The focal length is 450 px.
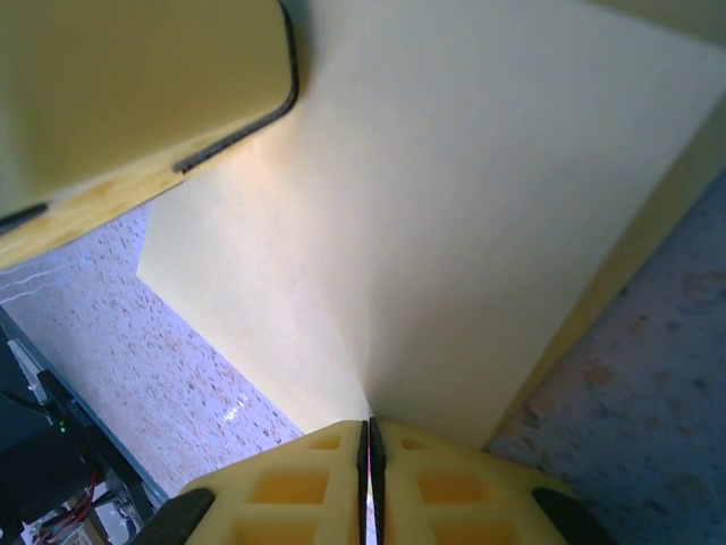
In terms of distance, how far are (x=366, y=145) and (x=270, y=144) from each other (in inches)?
0.89

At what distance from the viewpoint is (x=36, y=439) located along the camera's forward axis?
365mm

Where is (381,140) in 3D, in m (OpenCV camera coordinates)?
(0.002, -0.019, 0.062)

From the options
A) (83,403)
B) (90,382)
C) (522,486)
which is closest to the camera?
(522,486)

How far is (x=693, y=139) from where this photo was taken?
4.1 cm

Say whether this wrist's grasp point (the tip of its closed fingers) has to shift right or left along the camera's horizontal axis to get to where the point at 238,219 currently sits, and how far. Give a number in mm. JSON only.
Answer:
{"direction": "left", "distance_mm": 29}

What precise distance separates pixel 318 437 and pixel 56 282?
243 millimetres

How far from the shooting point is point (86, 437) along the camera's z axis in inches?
14.47

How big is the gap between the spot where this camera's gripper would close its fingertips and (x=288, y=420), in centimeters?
3.5

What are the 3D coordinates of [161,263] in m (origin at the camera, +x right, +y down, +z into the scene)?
(-0.062, -0.004, 0.135)

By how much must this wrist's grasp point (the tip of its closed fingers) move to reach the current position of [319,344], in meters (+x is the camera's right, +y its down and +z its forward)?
(-0.011, -0.020, 0.001)

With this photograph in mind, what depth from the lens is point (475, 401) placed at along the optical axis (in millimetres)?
71

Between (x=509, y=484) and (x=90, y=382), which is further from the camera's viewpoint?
(x=90, y=382)

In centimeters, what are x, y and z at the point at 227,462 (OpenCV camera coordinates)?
(-5.3, 7.1, 17.0)

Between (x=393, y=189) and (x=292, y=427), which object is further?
(x=292, y=427)

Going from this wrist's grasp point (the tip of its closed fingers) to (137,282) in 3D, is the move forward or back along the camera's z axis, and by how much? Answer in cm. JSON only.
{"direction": "forward", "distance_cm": 6.4}

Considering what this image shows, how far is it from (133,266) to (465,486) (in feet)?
0.44

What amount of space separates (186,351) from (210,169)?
79 millimetres

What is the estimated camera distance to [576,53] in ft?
0.14

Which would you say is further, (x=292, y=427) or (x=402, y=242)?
(x=292, y=427)

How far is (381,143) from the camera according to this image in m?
0.06

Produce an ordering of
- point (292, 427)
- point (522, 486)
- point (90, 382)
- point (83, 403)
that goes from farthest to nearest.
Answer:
point (83, 403), point (90, 382), point (292, 427), point (522, 486)

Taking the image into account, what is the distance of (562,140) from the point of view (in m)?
0.05

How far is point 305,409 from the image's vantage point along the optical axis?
0.360 feet

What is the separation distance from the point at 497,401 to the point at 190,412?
0.15m

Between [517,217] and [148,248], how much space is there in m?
0.12

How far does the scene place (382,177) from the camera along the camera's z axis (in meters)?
0.07
